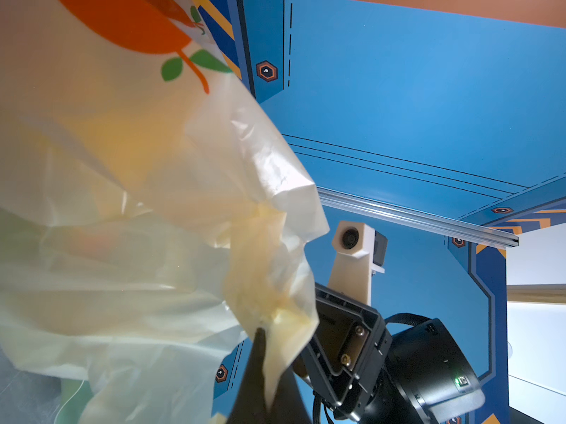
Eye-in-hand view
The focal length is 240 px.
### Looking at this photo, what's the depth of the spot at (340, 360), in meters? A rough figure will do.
Approximately 0.17 m.

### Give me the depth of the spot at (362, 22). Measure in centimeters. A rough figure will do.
The spot at (362, 22) sits about 34 cm away.

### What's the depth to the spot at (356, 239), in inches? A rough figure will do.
Looks like 9 in.

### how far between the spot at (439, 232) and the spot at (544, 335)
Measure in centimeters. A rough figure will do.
Estimated: 172 cm.

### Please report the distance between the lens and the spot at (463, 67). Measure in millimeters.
Roughly 374 mm.

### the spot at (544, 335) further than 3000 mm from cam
No.

